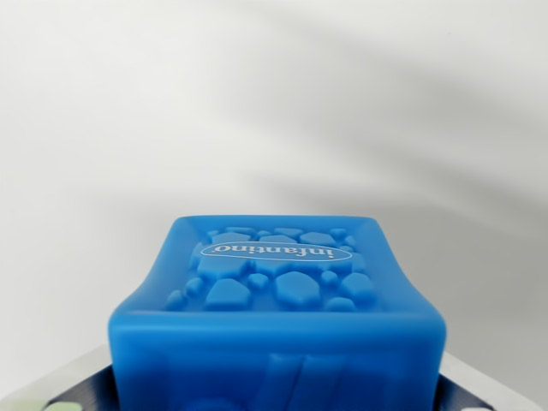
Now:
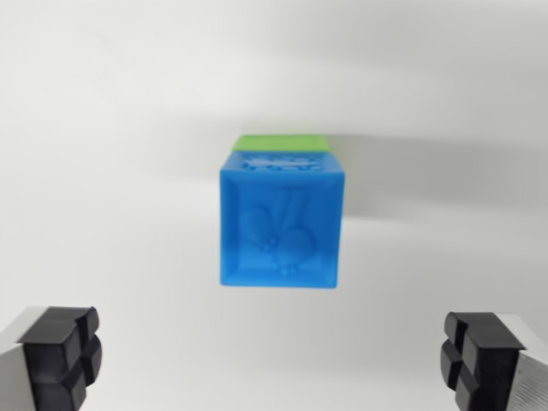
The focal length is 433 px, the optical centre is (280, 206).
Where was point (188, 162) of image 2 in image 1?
out of view
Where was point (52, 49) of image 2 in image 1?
out of view
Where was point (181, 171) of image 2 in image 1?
out of view
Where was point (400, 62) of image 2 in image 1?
out of view
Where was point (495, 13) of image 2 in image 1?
out of view
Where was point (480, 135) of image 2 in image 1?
out of view
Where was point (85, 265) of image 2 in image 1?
out of view
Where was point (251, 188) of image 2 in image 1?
out of view
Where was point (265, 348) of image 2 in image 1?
[9, 197]
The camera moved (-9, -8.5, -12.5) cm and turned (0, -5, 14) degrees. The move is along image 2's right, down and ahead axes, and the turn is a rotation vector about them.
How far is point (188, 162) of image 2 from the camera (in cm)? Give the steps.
Match in image 1: out of view, so can't triangulate
Depth: about 28.8 cm
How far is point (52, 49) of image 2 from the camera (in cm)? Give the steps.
Match in image 1: out of view, so can't triangulate
Depth: about 26.8 cm
